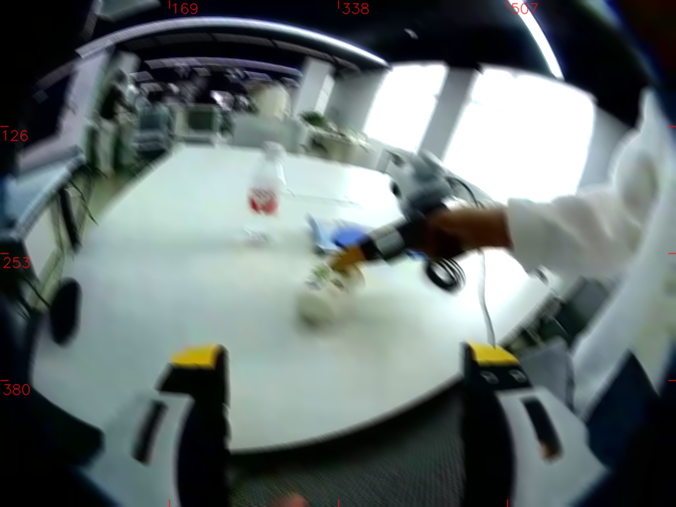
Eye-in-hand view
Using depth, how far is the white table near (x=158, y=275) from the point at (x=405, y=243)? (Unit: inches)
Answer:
approximately 13.7 inches
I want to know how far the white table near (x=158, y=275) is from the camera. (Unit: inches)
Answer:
approximately 9.5 inches
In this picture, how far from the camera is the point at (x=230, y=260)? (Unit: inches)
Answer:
approximately 12.9 inches
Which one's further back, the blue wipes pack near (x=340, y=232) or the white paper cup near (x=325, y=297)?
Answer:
the blue wipes pack
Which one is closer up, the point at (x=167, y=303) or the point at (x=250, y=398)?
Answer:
the point at (x=250, y=398)
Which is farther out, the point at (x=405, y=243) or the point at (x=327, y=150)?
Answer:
the point at (x=327, y=150)
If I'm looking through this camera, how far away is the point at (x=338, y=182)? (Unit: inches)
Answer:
approximately 34.4 inches
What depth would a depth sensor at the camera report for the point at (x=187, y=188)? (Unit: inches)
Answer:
approximately 18.7 inches
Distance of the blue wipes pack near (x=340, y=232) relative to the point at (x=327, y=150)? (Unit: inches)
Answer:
approximately 155.1 inches
